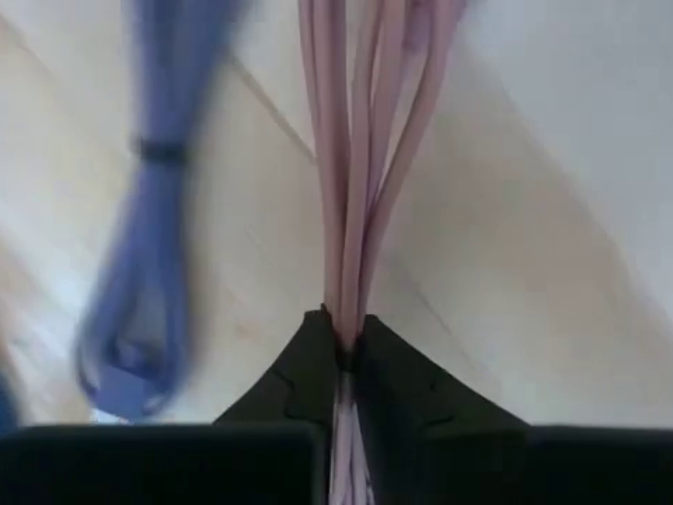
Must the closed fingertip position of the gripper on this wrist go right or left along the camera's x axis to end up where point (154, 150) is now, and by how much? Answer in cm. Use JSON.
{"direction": "left", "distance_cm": 5.1}

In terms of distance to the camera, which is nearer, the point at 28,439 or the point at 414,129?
the point at 28,439

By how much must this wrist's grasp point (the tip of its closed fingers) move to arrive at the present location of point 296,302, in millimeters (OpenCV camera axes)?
(-14, -5, 19)

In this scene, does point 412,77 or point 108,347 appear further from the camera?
point 108,347

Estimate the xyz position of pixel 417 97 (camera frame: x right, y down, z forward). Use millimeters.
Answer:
(18, -36, 107)

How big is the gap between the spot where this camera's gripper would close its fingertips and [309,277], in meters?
0.022

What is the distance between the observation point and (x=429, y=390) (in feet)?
0.228

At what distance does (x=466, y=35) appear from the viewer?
0.102m

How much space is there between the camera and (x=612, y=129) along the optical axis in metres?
0.103

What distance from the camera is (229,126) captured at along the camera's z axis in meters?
0.116

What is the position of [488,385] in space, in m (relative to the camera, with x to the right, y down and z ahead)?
(0.041, 0.036, 0.126)

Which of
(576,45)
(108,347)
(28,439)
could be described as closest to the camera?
(28,439)

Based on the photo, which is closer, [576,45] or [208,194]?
[576,45]

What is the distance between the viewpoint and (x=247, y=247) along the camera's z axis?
0.412ft

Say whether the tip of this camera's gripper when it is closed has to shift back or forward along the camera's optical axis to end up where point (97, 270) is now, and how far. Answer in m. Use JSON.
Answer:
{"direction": "forward", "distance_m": 0.026}

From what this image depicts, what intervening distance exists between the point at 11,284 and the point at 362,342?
12.5cm

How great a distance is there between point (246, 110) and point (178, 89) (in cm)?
1.8

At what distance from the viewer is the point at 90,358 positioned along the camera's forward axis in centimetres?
14.4

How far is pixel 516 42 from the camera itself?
3.98 inches

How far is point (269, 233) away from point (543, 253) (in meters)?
0.069

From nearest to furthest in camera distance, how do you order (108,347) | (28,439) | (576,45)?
1. (28,439)
2. (576,45)
3. (108,347)

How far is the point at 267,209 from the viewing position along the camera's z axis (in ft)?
0.398

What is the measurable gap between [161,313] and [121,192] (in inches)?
1.48

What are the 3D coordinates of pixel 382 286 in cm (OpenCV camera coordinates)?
(1.2, 0.9, 12.3)

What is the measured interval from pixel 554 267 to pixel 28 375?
17.2 centimetres

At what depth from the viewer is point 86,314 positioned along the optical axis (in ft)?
0.462
